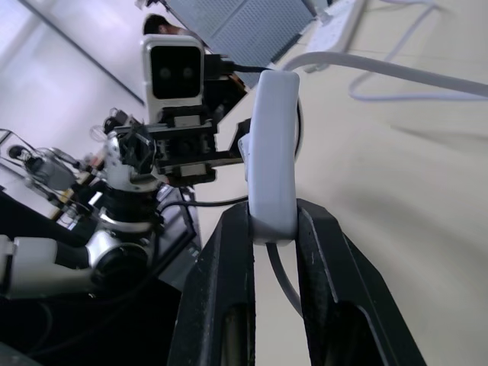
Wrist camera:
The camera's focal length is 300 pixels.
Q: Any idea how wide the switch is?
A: about 0.014 meters
